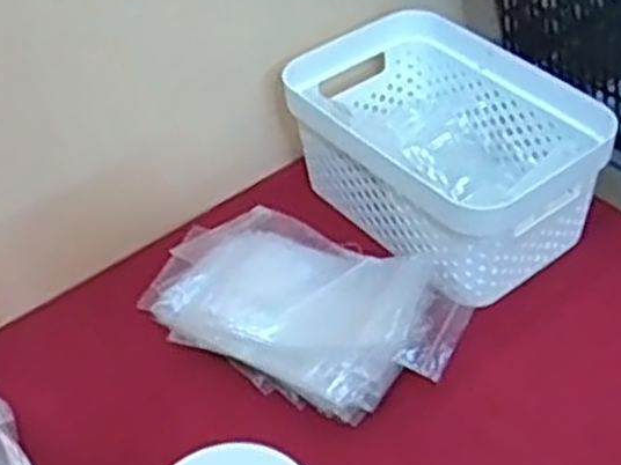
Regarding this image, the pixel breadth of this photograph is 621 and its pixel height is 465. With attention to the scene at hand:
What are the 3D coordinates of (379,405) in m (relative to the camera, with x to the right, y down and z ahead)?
(0.049, 0.122, 0.629)

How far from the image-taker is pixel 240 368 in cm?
67.7

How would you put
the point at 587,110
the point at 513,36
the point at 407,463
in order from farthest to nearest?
the point at 513,36 → the point at 587,110 → the point at 407,463

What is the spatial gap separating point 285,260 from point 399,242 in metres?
0.101

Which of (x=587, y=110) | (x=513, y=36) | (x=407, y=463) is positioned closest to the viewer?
(x=407, y=463)

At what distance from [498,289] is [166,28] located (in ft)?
1.294

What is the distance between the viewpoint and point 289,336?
658 millimetres

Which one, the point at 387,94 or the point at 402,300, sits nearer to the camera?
the point at 402,300

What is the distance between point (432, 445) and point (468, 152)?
0.909 ft

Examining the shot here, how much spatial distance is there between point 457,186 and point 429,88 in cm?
11.8

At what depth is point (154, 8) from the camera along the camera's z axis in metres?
0.839

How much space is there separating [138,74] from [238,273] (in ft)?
0.818

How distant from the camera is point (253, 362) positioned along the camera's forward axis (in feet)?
2.196

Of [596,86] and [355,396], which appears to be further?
[596,86]

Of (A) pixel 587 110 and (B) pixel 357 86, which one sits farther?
(B) pixel 357 86

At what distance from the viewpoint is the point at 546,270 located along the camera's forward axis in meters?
0.745

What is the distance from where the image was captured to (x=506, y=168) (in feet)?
2.640

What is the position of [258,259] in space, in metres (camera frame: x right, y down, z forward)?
(-0.041, 0.022, 0.726)

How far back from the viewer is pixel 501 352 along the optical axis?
0.677 metres

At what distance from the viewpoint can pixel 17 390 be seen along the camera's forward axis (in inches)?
27.31

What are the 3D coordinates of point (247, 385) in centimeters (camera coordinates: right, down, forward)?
(-4.6, 11.3, 66.7)

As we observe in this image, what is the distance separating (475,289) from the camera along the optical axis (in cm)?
69.7

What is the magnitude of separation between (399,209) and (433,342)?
12.2 cm
